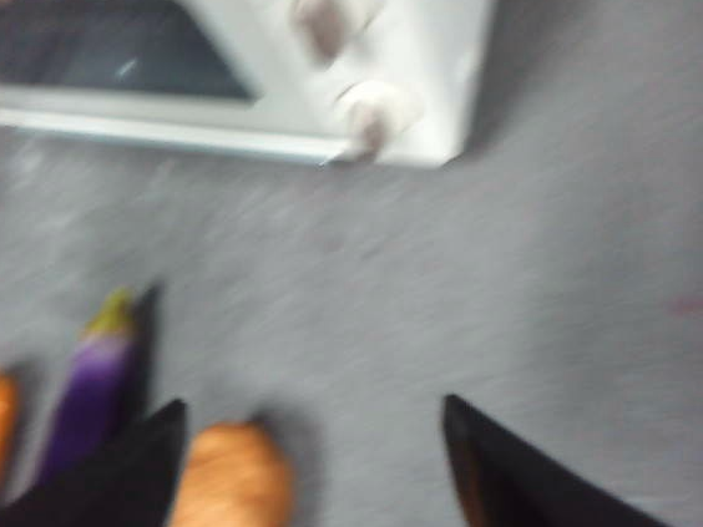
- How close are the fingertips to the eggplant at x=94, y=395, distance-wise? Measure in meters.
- 0.255 m.
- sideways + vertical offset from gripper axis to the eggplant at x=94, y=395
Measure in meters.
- Left by 0.132 m and down by 0.115 m.
